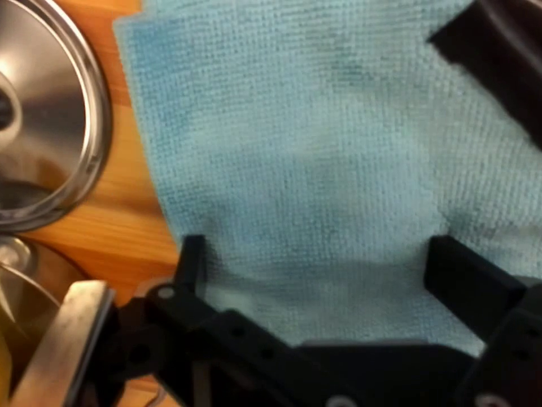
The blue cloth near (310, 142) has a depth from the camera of 6 in.
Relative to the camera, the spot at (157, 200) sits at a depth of 6 in.
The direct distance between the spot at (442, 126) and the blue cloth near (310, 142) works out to 2 in.
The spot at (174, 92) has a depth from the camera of 6 in.
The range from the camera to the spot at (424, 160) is 6 in.
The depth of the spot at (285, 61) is 6 in.
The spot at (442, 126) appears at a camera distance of 6 in.
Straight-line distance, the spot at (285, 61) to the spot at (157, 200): 3 in.
